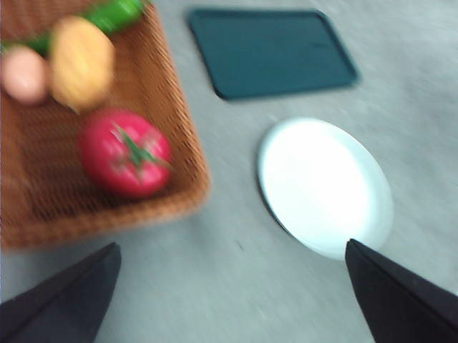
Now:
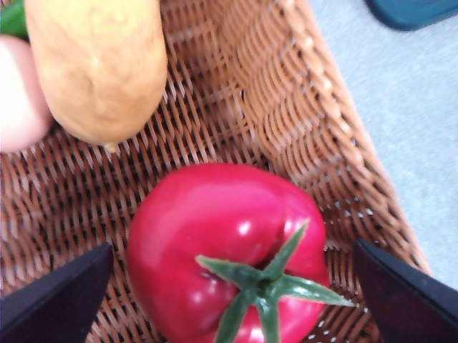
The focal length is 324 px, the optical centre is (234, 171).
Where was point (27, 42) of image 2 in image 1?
[44, 59]
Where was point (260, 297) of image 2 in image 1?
[138, 153]
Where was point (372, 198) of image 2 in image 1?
[191, 142]
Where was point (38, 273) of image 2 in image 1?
[15, 164]
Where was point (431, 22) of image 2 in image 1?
[240, 101]
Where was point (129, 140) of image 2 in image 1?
[80, 116]
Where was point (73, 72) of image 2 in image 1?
[73, 69]
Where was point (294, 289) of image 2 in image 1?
[152, 156]
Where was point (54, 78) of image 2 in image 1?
[63, 70]
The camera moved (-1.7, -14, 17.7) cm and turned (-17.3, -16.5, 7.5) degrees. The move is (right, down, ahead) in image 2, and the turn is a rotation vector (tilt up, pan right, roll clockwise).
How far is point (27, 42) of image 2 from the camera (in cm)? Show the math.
In image 1: (44, 59)
Lens distortion: small
Without the rotation = (44, 59) rotated by (17.3, 16.5, -7.5) degrees = (118, -21)
Parallax in x = 118 − 27 = 91 px
Pixels from centre = 118 − 234 = -116 px
Depth = (focal length × move right − pixels from centre × move ahead) / parallax = (324 × (-1.7) − (-116) × 17.7) / 91 = (-550.8 − (-2053.2)) / 91 = 1502.4 / 91 = 16.5 cm
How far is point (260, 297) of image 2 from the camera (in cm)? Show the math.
In image 1: (138, 153)
Lens distortion: small
Without the rotation = (138, 153) rotated by (17.3, 16.5, -7.5) degrees = (224, 60)
Parallax in y = 60 − 297 = -237 px
Pixels from centre = 60 − 171 = -111 px
Depth = (focal length × move down − pixels from centre × move ahead) / parallax = (324 × (-14) − (-111) × 17.7) / (-237) = (-4536 − (-1964.7)) / (-237) = -2571.3 / (-237) = 10.8 cm
